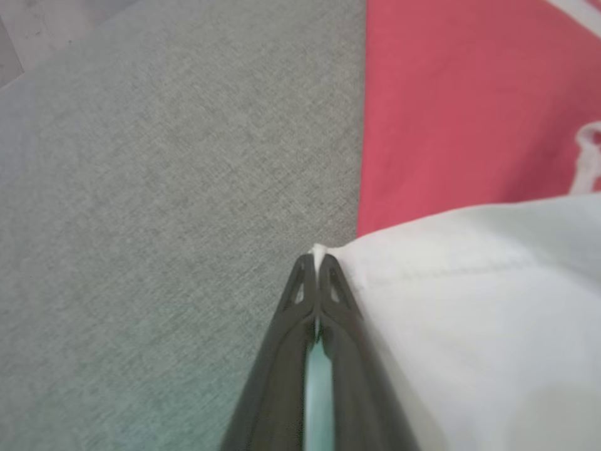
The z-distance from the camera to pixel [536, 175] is 9 cm.
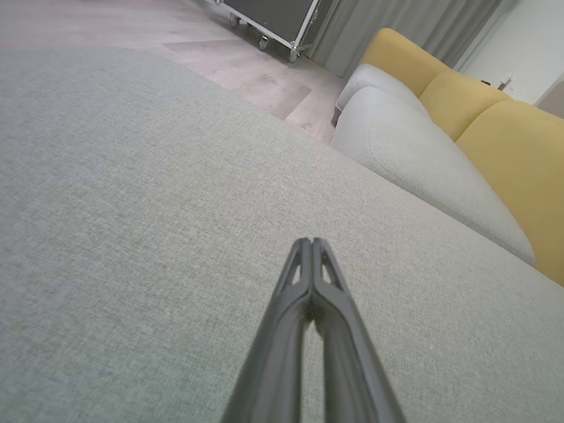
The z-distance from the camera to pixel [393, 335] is 20 cm.
